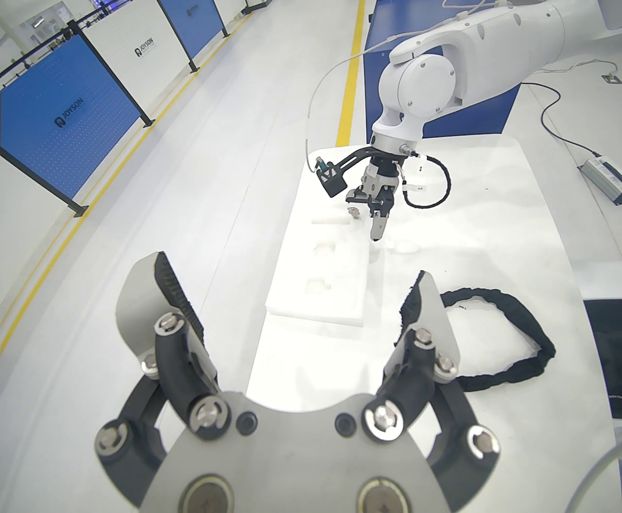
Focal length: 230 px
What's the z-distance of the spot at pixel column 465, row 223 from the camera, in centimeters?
50.5 cm
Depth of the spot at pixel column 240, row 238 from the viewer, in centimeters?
150.7 cm
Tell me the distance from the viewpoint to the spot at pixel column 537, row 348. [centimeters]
35.5 cm
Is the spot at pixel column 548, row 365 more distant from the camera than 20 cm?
yes
